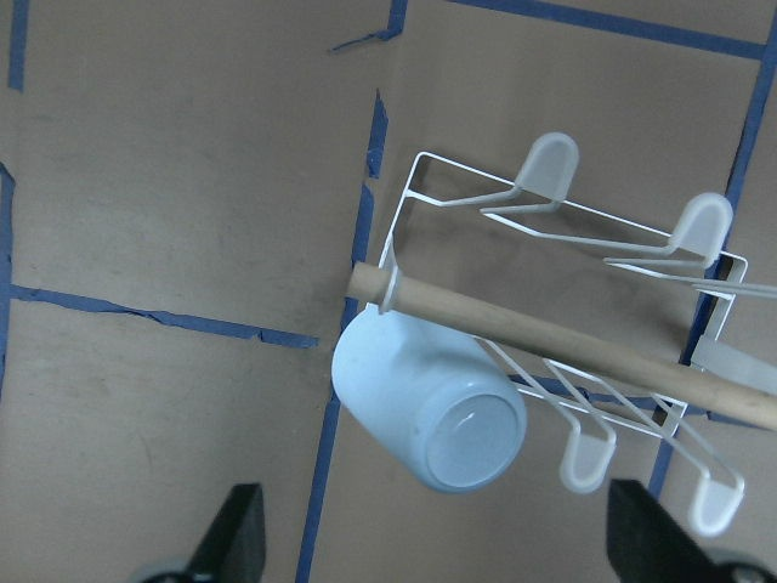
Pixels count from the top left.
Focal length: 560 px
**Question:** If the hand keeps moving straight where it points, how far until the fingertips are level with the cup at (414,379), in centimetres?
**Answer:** 8.2

